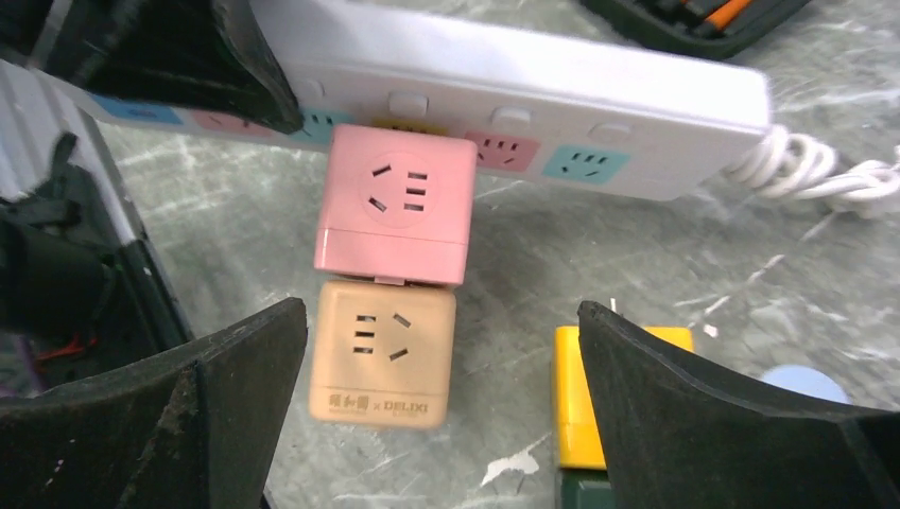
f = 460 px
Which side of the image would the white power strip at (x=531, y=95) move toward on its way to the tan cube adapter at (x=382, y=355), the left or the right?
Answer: Left.
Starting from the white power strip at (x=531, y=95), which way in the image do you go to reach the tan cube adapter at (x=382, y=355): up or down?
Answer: Down.
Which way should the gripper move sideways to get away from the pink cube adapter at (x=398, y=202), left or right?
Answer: Right.
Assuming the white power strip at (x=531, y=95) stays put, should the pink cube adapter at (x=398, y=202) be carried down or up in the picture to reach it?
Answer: Up.
